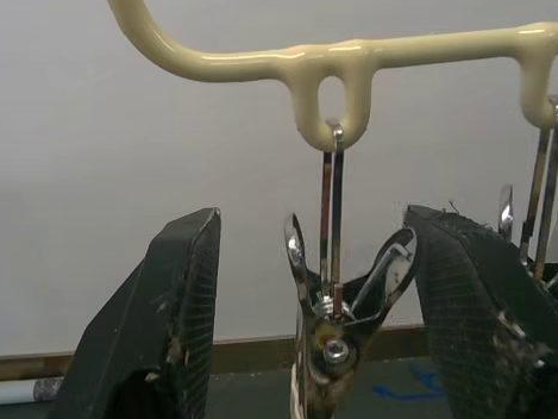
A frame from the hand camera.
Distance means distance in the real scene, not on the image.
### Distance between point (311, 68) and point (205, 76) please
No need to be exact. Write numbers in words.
three centimetres

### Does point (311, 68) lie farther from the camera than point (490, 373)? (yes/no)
yes

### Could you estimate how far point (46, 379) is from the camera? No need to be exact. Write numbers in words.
ninety-nine centimetres

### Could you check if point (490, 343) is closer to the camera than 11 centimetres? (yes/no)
yes

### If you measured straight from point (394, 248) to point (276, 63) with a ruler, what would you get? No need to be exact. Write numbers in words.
five centimetres

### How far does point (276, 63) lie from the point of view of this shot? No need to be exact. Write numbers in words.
ten centimetres

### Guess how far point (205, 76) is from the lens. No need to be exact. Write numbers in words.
eleven centimetres

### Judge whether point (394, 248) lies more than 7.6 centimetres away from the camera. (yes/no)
yes

